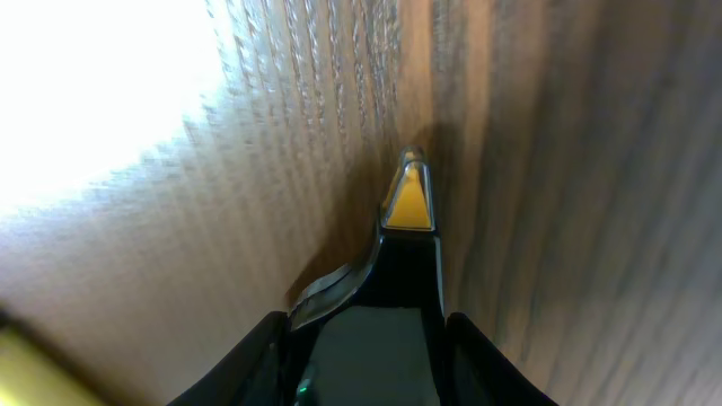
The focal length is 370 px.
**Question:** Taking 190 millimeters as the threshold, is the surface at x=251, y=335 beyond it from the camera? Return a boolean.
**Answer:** False

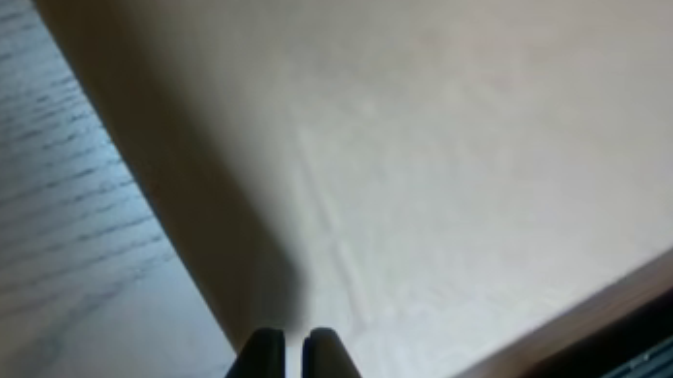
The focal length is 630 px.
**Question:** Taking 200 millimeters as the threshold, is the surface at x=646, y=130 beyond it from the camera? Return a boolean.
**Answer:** False

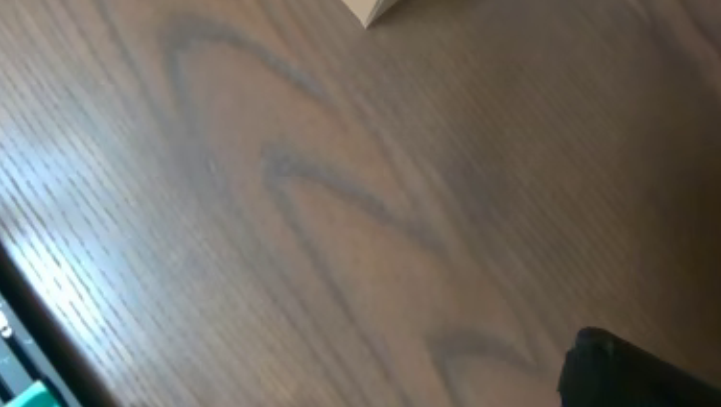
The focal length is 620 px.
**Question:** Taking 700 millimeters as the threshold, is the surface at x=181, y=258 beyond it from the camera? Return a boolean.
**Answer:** False

